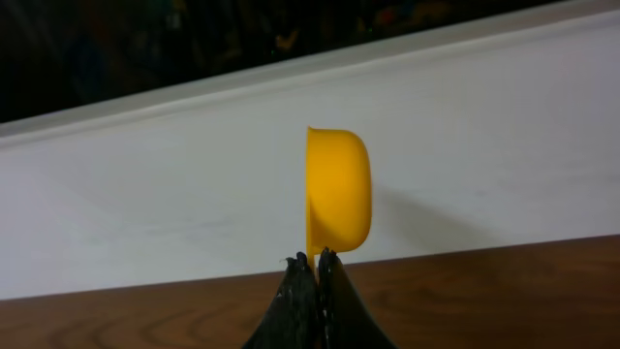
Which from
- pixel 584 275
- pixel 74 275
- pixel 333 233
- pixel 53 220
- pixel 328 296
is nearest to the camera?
pixel 328 296

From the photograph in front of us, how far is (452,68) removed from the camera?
397 mm

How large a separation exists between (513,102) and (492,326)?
0.32 meters

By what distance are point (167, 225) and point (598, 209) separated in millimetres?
732

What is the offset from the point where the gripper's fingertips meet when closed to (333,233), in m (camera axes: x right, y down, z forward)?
(0.009, -0.015, 0.008)

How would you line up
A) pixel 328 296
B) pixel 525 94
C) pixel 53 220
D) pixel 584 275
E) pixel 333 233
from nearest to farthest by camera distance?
pixel 328 296 < pixel 333 233 < pixel 525 94 < pixel 584 275 < pixel 53 220

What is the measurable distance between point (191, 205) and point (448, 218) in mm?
438

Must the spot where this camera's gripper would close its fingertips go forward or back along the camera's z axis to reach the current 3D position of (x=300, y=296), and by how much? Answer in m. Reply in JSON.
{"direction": "back", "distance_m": 0.019}

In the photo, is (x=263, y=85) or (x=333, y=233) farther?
(x=263, y=85)

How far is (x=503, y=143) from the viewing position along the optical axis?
17.81 inches

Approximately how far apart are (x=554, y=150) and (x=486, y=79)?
0.17 m

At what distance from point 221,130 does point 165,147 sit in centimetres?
9.7

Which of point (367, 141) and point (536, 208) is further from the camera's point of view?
point (536, 208)

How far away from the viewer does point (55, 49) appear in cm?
109.5

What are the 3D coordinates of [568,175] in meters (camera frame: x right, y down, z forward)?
(0.400, 0.005, 0.477)

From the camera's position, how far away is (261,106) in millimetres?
436

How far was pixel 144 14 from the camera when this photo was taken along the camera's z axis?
102.9 cm

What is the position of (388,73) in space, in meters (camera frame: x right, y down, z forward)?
(0.105, -0.128, 0.404)

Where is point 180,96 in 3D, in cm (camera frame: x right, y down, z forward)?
(-18.0, -10.9, 44.6)

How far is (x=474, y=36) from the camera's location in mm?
379

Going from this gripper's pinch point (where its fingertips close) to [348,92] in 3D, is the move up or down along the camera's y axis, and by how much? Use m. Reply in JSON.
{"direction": "up", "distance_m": 0.142}

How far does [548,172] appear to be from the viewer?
475mm

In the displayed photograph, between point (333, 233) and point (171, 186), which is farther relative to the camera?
point (171, 186)

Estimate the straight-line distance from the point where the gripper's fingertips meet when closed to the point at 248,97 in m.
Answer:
0.37

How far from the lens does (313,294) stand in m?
0.08

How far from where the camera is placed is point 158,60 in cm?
108.8

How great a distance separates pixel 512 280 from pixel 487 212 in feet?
0.37
